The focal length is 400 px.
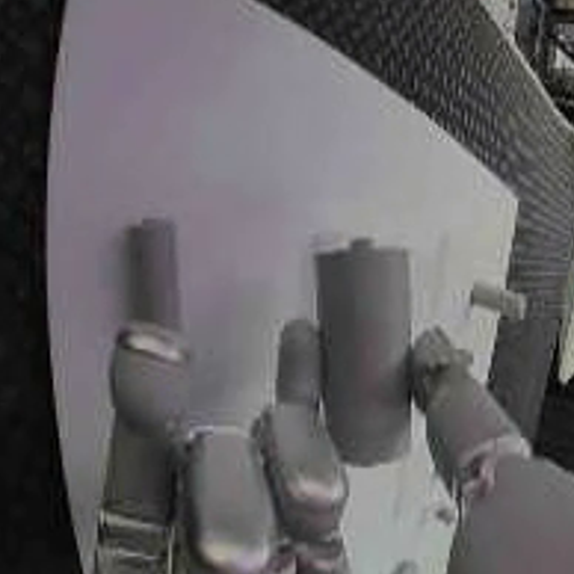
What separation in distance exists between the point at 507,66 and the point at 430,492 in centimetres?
31.9

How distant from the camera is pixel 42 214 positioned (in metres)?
0.11

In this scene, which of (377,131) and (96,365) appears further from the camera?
(377,131)

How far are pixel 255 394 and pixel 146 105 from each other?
0.10 m

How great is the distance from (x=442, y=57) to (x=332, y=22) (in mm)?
102

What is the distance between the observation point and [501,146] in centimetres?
31.6

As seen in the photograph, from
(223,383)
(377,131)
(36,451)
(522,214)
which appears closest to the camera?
(36,451)

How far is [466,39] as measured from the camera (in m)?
0.25

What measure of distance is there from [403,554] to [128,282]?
0.966 ft

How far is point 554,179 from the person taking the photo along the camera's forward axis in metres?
0.46

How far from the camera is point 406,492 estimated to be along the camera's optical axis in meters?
0.28

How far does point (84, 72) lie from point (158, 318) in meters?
0.06

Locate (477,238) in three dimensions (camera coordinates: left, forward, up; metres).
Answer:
(-0.150, 0.296, 0.038)

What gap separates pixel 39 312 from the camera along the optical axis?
0.364 feet

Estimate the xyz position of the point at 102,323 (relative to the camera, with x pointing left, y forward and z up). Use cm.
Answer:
(5.9, 12.1, -0.6)

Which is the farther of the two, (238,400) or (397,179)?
(397,179)

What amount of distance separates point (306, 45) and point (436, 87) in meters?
0.11

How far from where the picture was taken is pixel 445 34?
23.4 cm

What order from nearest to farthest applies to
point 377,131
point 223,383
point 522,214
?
point 223,383 < point 377,131 < point 522,214

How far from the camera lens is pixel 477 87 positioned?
273 millimetres

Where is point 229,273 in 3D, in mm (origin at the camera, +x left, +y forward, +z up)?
(22, 152, 5)

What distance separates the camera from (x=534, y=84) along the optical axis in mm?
358

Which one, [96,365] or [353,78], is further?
[353,78]
